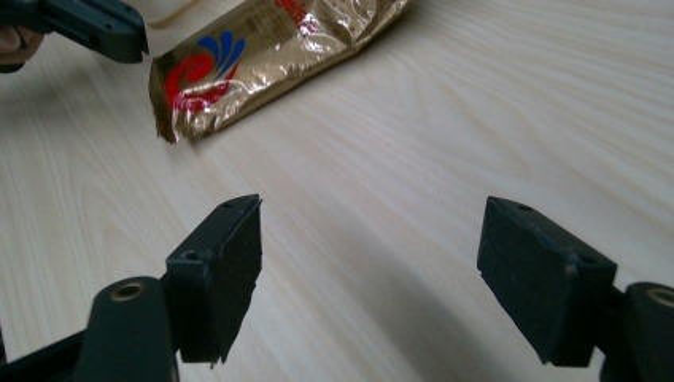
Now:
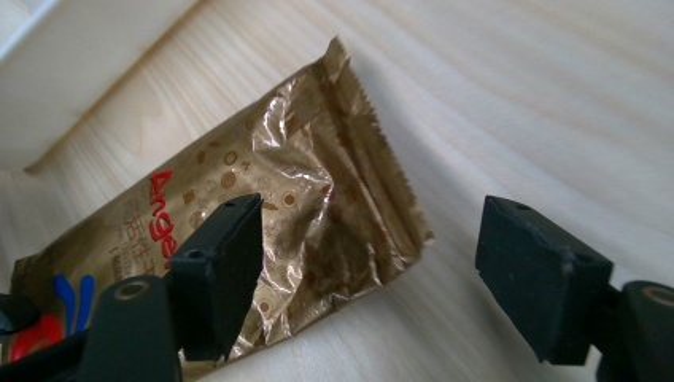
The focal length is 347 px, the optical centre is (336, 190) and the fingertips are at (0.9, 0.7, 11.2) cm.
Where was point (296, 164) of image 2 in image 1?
out of view
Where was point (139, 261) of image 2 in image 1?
[267, 18]
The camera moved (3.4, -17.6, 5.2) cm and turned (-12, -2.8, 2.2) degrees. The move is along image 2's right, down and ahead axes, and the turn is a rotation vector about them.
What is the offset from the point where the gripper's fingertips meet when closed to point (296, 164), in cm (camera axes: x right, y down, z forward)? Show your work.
Same point in image 1: out of view, so can't triangulate
Depth by eye ≈ 11.9 cm
Right of the camera = (x − centre x) × depth / focal length = (296 − 336) × 11.9 / 347 = -1.4 cm
Down from the camera = (y − centre y) × depth / focal length = (164 − 190) × 11.9 / 347 = -0.9 cm
From the fingertips = (right, down, depth) − fingertips = (-1.4, -0.9, 11.9) − (0.9, 0.7, 11.2) = (-2.3, -1.6, 0.7) cm
Between the fingers? maybe
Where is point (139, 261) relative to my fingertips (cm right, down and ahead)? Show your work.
Same point in image 1: (267, 18)
Lens distortion: small
Corrected for the turn = (267, 18) rotated by (12, 2.8, -2.2) degrees = (267, -79)
Shift in y = -79 − 261 = -340 px
Pixels from centre = -79 − 190 = -269 px
Depth = (focal length × move down − pixels from centre × move ahead) / shift = (347 × (-17.6) − (-269) × 5.2) / (-340) = (-6107.2 − (-1398.8)) / (-340) = -4708.4 / (-340) = 13.8 cm
Right of the camera = (x − centre x) × depth / focal length = (139 − 336) × 13.8 / 347 = -7.8 cm
Down from the camera = (y − centre y) × depth / focal length = (261 − 190) × 13.8 / 347 = 2.8 cm
From the fingertips = (right, down, depth) − fingertips = (-7.8, 2.8, 13.8) − (0.9, 0.7, 11.2) = (-8.7, 2.1, 2.6) cm
Between the fingers? no
